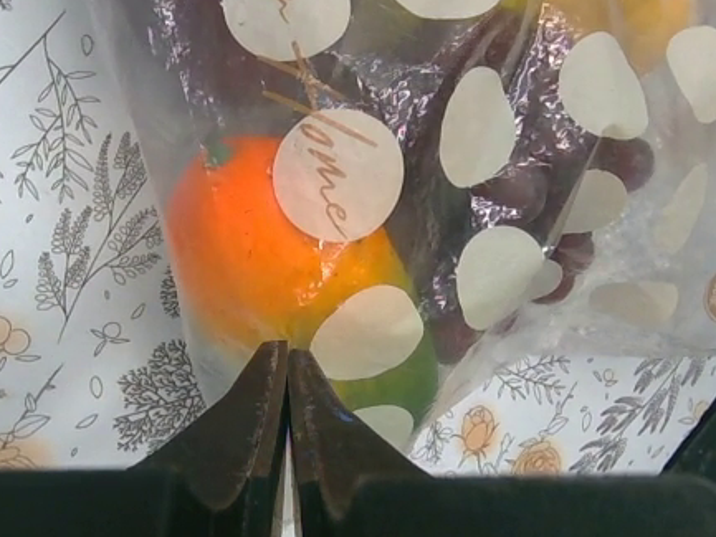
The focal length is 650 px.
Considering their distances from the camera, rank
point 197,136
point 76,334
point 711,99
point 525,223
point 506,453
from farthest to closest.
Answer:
point 506,453 → point 76,334 → point 711,99 → point 525,223 → point 197,136

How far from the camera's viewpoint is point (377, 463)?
0.268 ft

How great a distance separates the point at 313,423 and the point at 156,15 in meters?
0.093

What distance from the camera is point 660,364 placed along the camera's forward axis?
324mm

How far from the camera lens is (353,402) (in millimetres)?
154

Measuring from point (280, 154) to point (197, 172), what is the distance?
0.018 metres

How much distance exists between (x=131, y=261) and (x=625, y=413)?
0.239 metres

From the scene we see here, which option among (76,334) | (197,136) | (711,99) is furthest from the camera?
(76,334)

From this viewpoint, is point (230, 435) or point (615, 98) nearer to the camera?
point (230, 435)

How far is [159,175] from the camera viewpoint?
14.4cm

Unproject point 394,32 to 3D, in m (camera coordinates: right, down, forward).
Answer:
(0.008, -0.051, 0.141)

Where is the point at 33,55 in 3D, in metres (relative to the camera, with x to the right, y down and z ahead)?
(-0.102, -0.067, 0.195)

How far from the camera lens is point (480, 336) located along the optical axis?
157 millimetres

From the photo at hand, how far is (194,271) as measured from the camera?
14.4cm

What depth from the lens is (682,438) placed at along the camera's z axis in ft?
1.096

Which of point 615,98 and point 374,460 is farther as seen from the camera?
point 615,98

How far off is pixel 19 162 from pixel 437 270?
0.137 meters

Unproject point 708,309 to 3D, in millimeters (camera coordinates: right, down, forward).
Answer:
(112, 13, 219)

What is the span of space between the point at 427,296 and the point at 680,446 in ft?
0.833

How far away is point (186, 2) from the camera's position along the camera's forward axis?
13.2 cm

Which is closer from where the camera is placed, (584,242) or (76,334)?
(584,242)

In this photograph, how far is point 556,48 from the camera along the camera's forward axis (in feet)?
0.516

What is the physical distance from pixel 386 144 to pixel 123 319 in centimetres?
12.1
